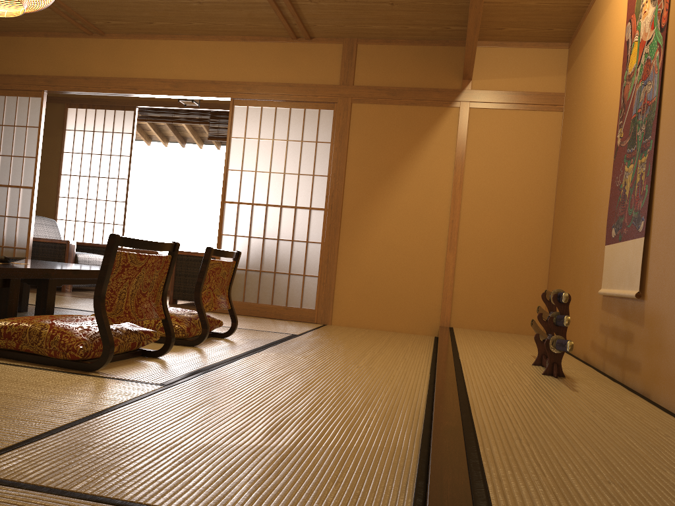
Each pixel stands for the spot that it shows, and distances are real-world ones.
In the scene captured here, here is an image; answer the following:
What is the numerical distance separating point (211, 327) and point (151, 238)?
10935mm

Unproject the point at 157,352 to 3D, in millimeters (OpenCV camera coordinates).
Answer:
(-829, 407, 2696)

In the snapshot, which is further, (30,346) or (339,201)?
(339,201)

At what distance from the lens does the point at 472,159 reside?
4.88m

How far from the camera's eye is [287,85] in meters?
5.16

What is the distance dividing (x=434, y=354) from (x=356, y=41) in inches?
114

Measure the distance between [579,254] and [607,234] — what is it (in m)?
0.68

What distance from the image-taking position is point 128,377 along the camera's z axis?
2244 mm

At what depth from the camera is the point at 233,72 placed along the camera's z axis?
5.28 m

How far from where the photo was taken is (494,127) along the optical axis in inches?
191

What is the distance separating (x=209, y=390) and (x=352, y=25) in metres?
3.65

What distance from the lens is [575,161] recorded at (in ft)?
13.5

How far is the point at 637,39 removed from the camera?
9.47 feet

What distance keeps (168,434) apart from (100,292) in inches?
35.5

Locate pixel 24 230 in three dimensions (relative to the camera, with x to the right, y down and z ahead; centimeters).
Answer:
(-476, -51, 888)

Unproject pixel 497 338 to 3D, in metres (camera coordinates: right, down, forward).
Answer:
(1.15, 0.54, 4.21)

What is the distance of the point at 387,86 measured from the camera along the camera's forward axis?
5024 millimetres

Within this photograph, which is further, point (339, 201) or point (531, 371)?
point (339, 201)

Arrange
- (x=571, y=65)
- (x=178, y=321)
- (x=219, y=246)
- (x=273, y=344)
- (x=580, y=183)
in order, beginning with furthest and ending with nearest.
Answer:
(x=219, y=246), (x=571, y=65), (x=580, y=183), (x=273, y=344), (x=178, y=321)

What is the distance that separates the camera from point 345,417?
1.94m

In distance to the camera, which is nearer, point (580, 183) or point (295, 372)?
point (295, 372)

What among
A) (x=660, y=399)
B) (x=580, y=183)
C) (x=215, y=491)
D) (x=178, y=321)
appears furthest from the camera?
(x=580, y=183)

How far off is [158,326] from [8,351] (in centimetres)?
86
